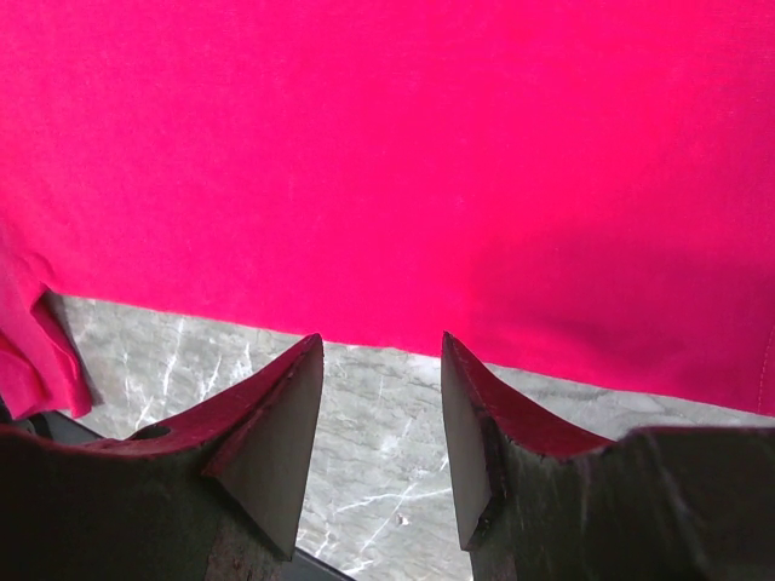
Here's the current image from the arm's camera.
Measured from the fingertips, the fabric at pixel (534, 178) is 7.3 centimeters away.
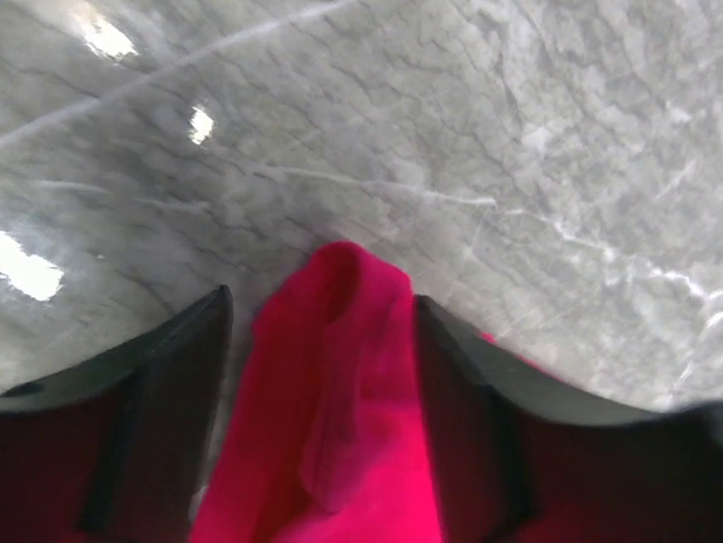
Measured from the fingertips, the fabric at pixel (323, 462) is 4.8 centimeters away.
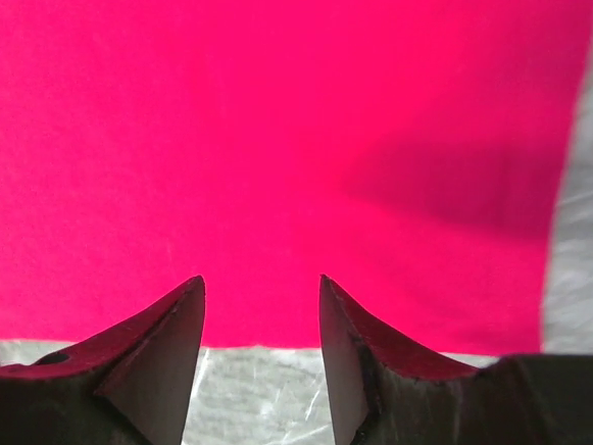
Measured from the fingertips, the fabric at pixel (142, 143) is 10.8 centimeters away.
